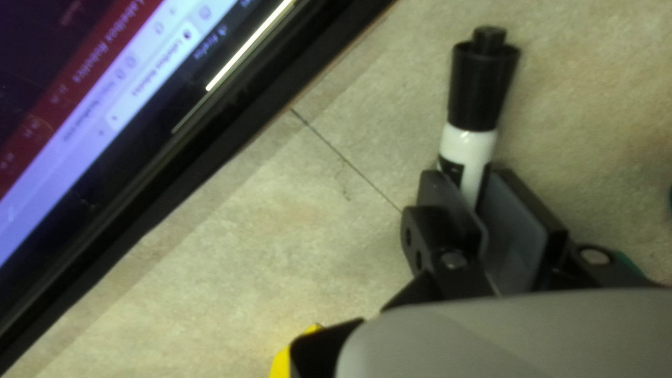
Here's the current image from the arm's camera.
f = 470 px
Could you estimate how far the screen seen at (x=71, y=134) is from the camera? 13.2 centimetres.
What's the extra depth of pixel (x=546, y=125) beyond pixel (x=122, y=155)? 3.0 centimetres.
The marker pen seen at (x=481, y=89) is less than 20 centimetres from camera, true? Yes.
